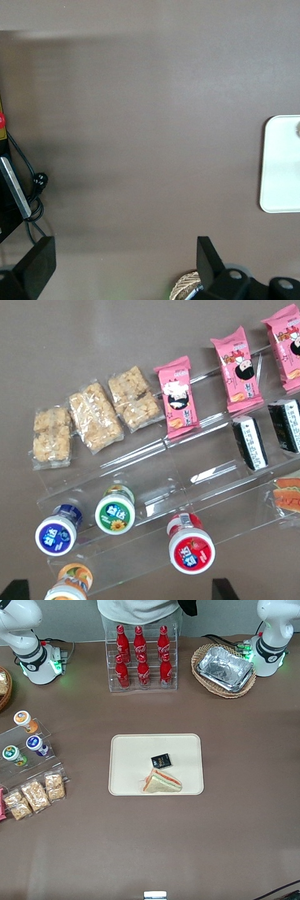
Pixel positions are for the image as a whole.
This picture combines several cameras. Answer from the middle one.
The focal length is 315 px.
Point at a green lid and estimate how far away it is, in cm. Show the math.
Pixel: (115, 511)
Opposite edges: (115, 490), (115, 535)
Size in the image = 535 − 490 = 45 px
True size ≈ 6.3 cm
Distance from the camera = focal length × true size ÷ size in the image = 315 × 6.3 ÷ 45 = 44.1 cm
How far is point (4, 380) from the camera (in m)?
0.56
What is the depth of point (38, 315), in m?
0.55
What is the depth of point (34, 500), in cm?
60.6
